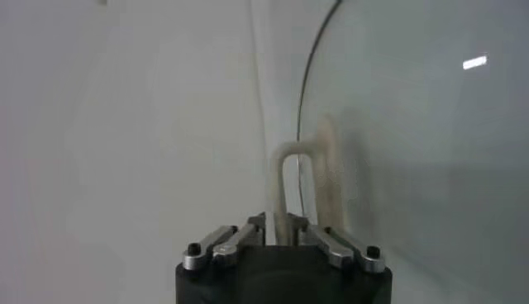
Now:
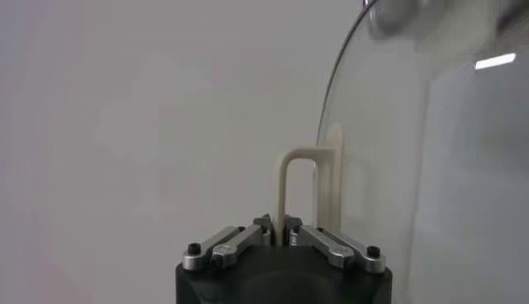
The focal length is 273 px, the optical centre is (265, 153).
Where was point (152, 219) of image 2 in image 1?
out of view
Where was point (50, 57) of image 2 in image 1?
out of view
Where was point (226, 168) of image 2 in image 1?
[54, 167]
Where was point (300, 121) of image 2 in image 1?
[127, 101]
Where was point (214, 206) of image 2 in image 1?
[49, 213]
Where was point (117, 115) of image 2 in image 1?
out of view
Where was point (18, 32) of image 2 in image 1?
out of view
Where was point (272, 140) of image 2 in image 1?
[100, 126]
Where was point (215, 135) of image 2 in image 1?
[30, 134]
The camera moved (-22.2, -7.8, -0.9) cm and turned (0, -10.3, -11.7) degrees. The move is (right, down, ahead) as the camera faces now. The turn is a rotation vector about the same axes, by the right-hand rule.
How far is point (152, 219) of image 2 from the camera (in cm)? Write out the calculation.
In image 1: out of view, so can't triangulate
Estimated depth: about 60.2 cm
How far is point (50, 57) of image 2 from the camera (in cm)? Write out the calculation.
In image 1: out of view, so can't triangulate
Estimated depth: about 58.8 cm
